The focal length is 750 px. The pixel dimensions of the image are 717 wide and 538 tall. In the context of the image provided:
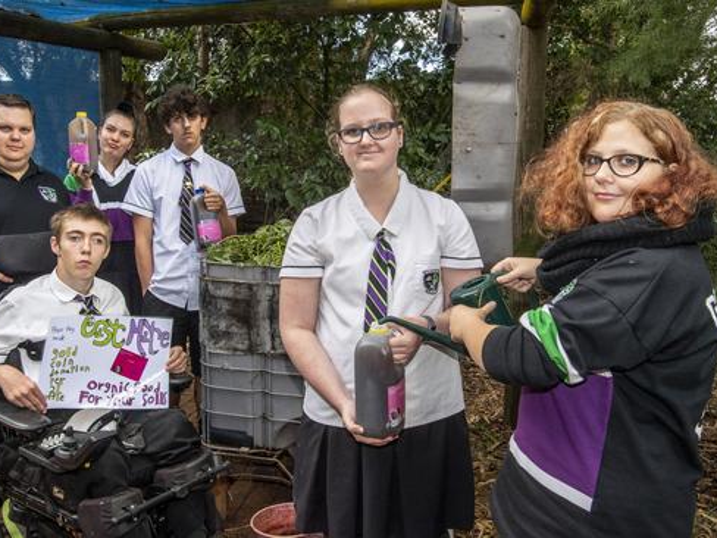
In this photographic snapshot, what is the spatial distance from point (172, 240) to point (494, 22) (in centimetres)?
202

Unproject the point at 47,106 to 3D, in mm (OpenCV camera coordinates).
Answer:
(-2569, -1342, 6231)

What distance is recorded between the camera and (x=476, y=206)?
3.66m

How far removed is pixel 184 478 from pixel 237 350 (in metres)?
0.74

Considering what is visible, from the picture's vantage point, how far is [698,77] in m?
3.77

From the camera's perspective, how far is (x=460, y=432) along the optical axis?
250cm

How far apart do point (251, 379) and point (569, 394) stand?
191 cm

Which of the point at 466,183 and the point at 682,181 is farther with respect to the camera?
the point at 466,183

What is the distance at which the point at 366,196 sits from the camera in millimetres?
2488

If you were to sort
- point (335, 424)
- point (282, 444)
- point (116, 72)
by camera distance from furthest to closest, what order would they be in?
point (116, 72) → point (282, 444) → point (335, 424)

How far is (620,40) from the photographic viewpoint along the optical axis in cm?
642

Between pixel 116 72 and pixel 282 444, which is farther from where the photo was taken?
pixel 116 72

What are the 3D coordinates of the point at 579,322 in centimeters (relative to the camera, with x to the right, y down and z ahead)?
(48, 12, 164)

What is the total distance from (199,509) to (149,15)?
407cm

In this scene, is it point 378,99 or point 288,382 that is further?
point 288,382

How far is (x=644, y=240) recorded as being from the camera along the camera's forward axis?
170cm

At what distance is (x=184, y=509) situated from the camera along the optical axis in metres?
2.90

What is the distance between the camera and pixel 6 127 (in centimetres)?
348

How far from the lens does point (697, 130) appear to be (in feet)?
12.6

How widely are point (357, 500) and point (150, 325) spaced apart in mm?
1171

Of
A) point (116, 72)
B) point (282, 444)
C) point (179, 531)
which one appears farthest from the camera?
point (116, 72)

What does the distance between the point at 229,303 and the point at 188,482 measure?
2.95 feet

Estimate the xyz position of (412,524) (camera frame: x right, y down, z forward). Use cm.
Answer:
(17, 81, 239)
